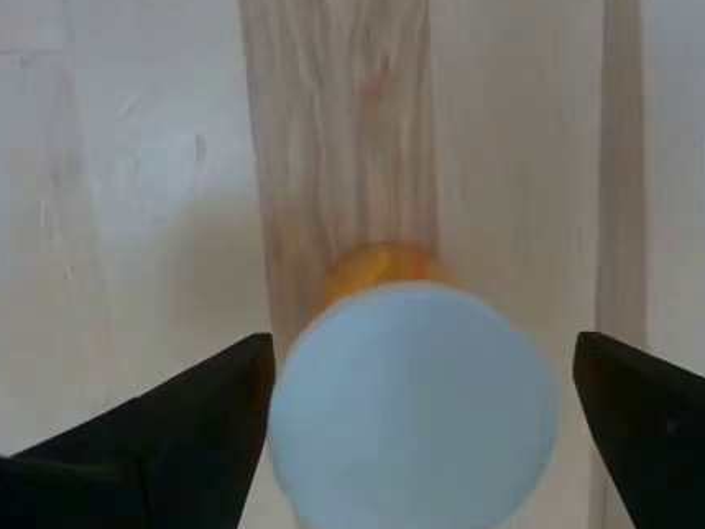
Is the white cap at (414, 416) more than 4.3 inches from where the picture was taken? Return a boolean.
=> false
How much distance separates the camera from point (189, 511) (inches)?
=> 2.8 inches
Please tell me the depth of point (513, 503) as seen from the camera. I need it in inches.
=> 3.3 inches
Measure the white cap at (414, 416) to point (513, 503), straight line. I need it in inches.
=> 0.9 inches
